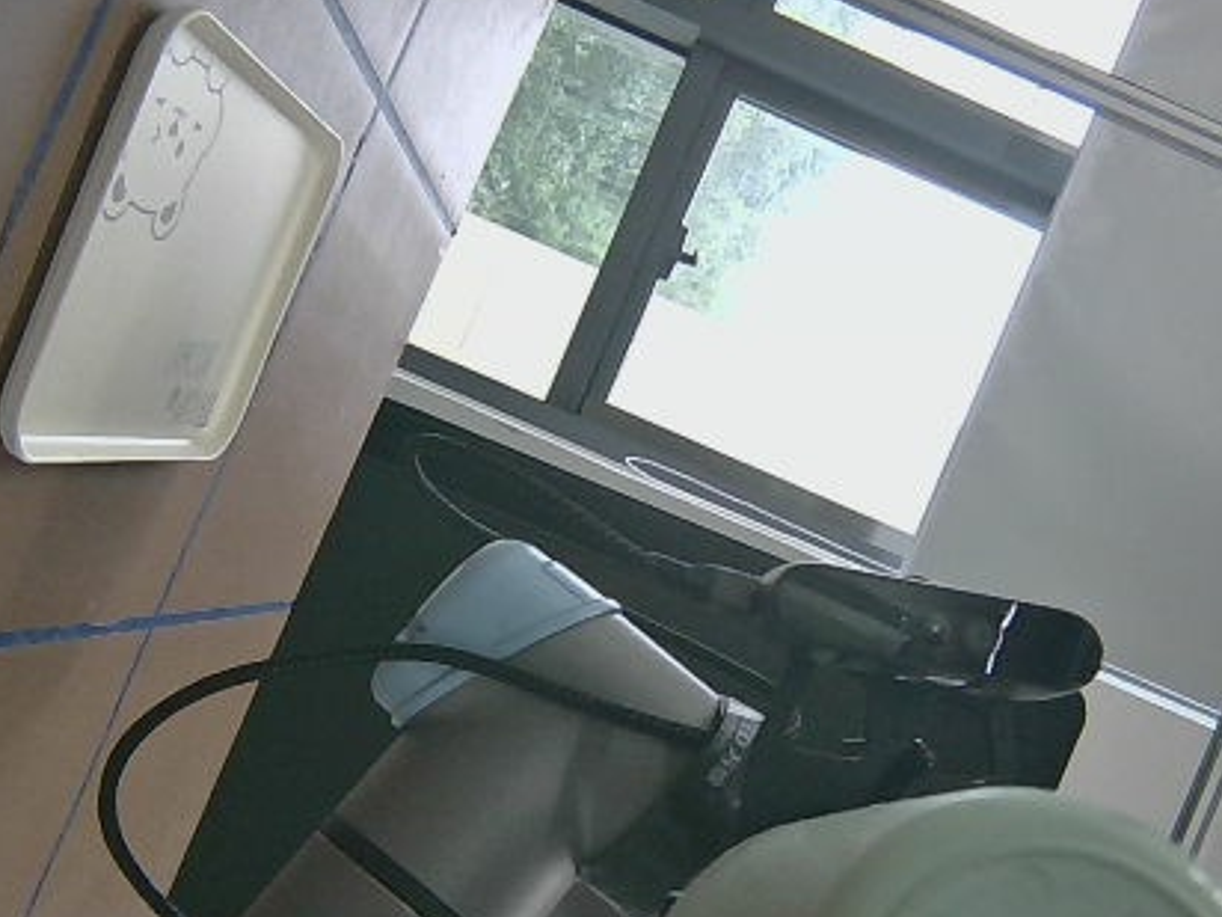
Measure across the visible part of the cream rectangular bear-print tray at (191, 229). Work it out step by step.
True size ≈ 22.3 cm
Edge pixels: (99, 457), (258, 64)
Size in the image = √((258 - 99)² + (457 - 64)²) = 424 px
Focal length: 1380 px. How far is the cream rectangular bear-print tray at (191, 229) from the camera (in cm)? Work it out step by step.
Distance from the camera = focal length × true size / size in the image = 1380 × 22.3 / 424 = 72.6 cm
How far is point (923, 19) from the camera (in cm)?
134.4
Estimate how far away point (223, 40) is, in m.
0.657
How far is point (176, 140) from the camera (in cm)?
67.2
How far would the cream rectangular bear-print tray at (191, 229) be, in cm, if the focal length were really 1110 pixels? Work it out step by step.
Distance from the camera = focal length × true size / size in the image = 1110 × 22.3 / 424 = 58.4 cm
